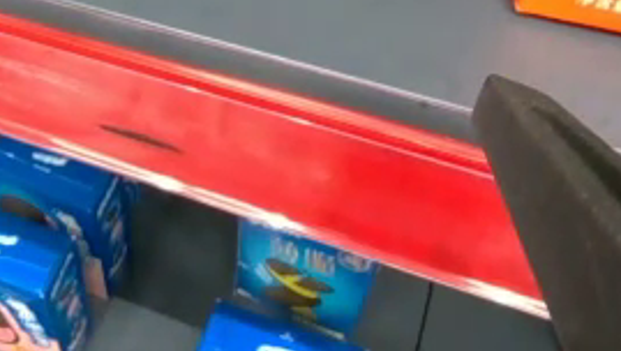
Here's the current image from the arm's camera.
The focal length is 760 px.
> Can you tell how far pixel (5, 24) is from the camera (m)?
About 0.219m.
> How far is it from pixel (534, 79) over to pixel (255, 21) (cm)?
About 7.8cm.
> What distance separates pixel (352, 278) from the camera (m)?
About 0.561m.
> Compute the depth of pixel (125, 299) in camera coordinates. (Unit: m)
About 0.614m.
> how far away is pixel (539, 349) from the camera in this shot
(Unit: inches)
About 25.7in.
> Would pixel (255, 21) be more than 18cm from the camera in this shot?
Yes.
